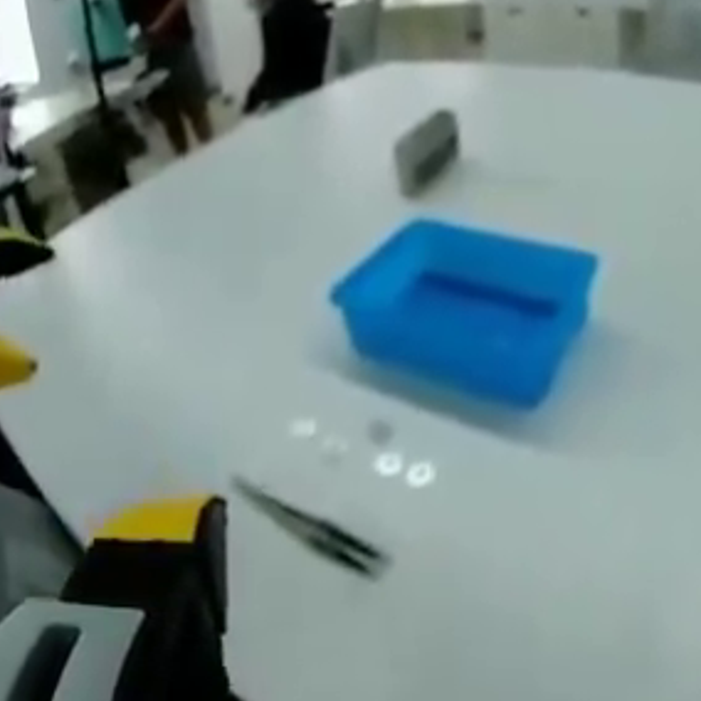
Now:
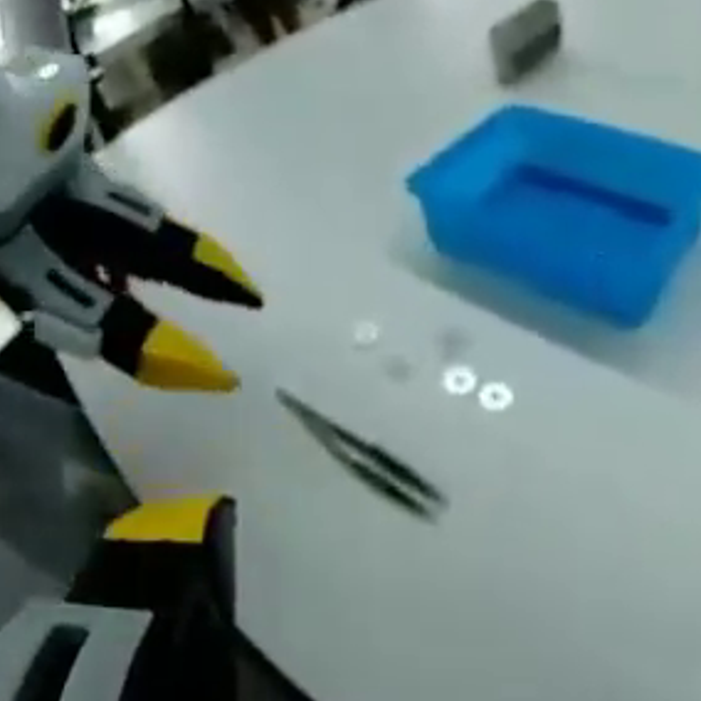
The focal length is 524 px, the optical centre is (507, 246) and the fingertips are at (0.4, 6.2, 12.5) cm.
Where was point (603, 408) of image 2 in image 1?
[513, 475]
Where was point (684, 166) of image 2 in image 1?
[569, 265]
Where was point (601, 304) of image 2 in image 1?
[502, 390]
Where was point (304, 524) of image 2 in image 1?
[268, 590]
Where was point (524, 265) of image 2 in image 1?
[436, 362]
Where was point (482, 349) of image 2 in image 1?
[405, 435]
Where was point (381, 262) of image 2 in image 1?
[310, 367]
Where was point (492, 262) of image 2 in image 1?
[408, 361]
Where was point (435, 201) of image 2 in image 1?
[356, 310]
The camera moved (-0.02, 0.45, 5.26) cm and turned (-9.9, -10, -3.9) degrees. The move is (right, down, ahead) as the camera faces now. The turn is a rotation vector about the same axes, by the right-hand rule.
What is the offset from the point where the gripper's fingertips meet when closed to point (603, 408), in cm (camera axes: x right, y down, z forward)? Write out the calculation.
Match in image 1: (513, 475)
Lens distortion: too large to triangulate
Depth by eye ≈ 25.4 cm
Right of the camera ≈ 4.9 cm
Down from the camera ≈ 8.2 cm
Offset = (right, down, depth) - fingertips = (4.9, 8.2, 25.4) - (0.4, 6.2, 12.5) = (4.5, 2.0, 12.9) cm
Between the fingers? no
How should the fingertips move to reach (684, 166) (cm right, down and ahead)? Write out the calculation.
Match in image 1: (569, 265)
Lens distortion: too large to triangulate
Depth by eye ≈ 33.0 cm
Right of the camera ≈ 11.8 cm
Down from the camera ≈ -5.3 cm
Offset = (right, down, depth) - fingertips = (11.8, -5.3, 33.0) - (0.4, 6.2, 12.5) = (11.4, -11.5, 20.5) cm
Between the fingers? no
